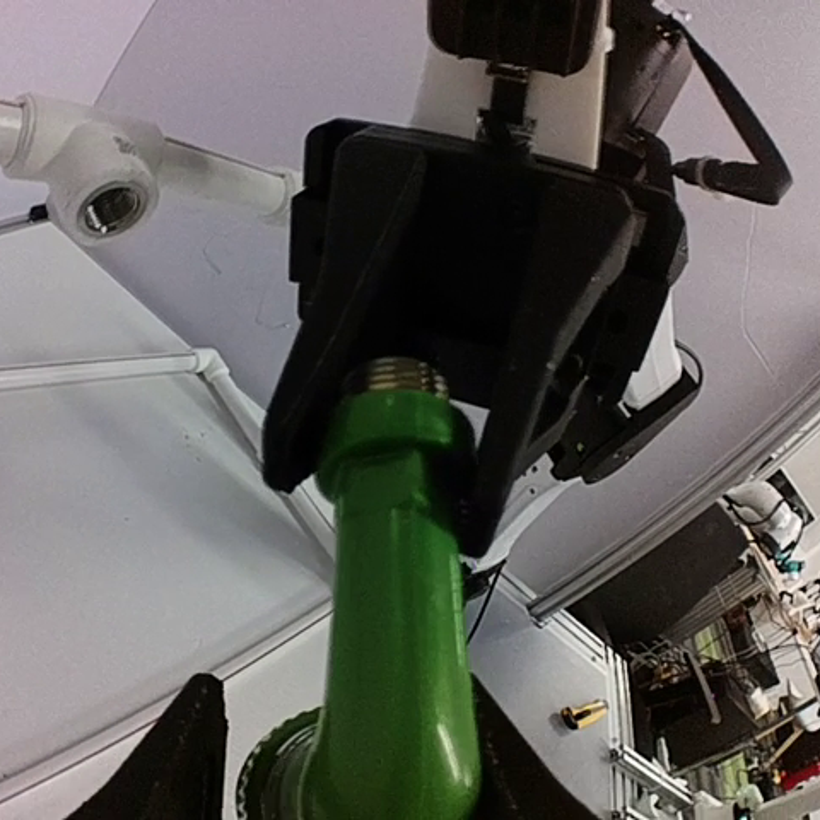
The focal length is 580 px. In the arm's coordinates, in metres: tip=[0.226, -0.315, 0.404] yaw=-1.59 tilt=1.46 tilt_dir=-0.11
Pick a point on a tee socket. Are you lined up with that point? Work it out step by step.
Tee socket: pixel (110, 205)
Spot straight below the gripper: below the image
Error right in the image: about -0.095 m
Error up in the image: about 0.149 m
Image right, in the arm's axes = (cos(yaw), sin(yaw)) = (cos(-1.59), sin(-1.59)) = (-0.019, -1.000)
Image up, in the arm's axes = (-sin(yaw), cos(yaw)) = (1.000, -0.019)
Move = error right * image right + error up * image up = -0.095 * (-0.019, -1.000) + 0.149 * (1.000, -0.019) = (0.151, 0.092) m
Goal = tip + move = (0.226, -0.315) + (0.151, 0.092) = (0.377, -0.223) m
Length of the move = sqrt(0.151^2 + 0.092^2) = 0.177 m
Lined up (within 0.02 m)? 0.177 >= 0.02, so no
